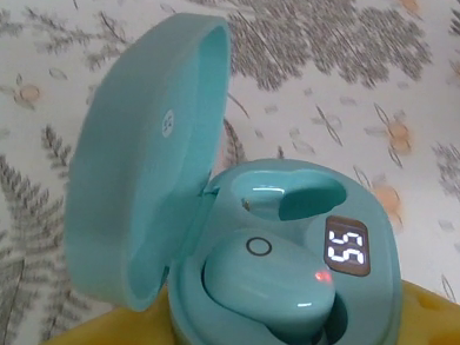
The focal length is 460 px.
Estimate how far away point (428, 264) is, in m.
0.185
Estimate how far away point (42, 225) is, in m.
0.166
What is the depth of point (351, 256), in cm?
8.2
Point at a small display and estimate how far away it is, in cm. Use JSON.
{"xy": [347, 247], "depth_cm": 8.3}
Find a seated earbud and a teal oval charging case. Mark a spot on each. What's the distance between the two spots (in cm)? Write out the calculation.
Seated earbud: at (264, 277), depth ≈ 6.8 cm
Teal oval charging case: at (148, 213), depth ≈ 7.6 cm
Gap across the image ≈ 2.1 cm
Depth gap = 7.6 − 6.8 = 0.8 cm
Distance = √(gap across the image² + depth gap²) = √(2.1² + 0.8²) = 2.2 cm
